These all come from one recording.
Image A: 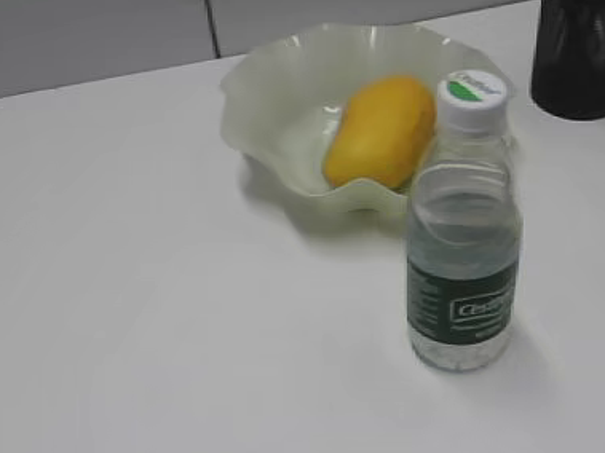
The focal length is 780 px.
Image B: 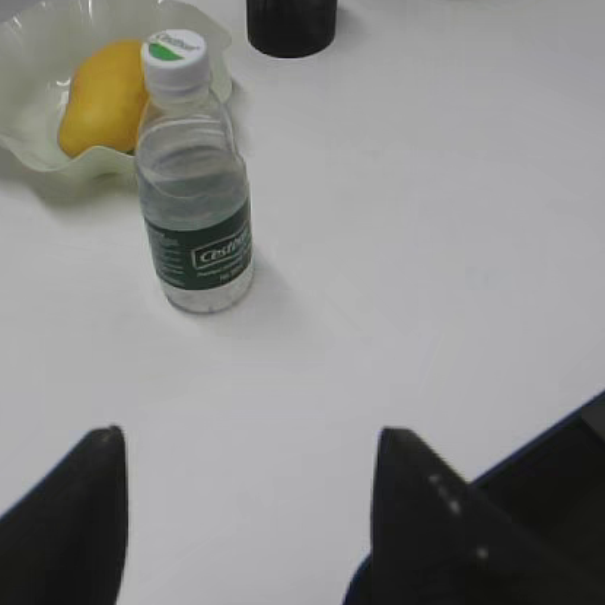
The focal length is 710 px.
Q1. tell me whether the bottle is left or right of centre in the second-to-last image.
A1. right

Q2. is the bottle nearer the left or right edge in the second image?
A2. left

